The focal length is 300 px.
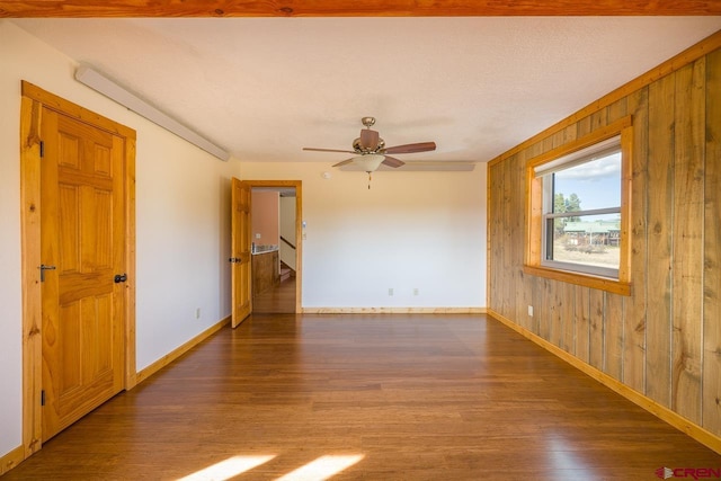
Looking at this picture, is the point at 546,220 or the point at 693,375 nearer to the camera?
the point at 693,375

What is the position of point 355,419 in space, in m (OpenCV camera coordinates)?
(-0.03, 1.23, 2.08)

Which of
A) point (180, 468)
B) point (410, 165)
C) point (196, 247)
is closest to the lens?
point (180, 468)

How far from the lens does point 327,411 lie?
85.4 inches

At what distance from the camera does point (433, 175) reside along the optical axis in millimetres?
4898

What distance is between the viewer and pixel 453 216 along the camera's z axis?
4902 millimetres

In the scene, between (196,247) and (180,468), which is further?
(196,247)

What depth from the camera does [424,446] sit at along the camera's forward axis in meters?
1.82

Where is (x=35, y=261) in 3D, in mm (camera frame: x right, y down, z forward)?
(-1852, 122, 1729)

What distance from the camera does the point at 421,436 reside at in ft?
6.25

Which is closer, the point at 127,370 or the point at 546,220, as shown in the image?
the point at 127,370

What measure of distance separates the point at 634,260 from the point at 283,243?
27.4 feet

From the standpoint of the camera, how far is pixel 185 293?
3.31 meters

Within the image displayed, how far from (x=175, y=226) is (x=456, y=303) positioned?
13.4 feet

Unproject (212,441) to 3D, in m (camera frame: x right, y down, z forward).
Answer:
(-0.91, 1.23, 1.86)

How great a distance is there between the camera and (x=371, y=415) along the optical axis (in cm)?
213

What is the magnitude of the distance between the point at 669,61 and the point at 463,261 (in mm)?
3311

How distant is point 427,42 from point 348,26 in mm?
484

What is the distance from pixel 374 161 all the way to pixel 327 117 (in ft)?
2.10

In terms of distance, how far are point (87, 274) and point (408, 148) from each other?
2.71m

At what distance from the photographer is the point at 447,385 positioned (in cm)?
253

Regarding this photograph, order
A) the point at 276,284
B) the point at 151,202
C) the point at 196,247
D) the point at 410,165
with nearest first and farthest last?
the point at 151,202, the point at 196,247, the point at 410,165, the point at 276,284

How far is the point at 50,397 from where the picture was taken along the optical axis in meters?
1.85
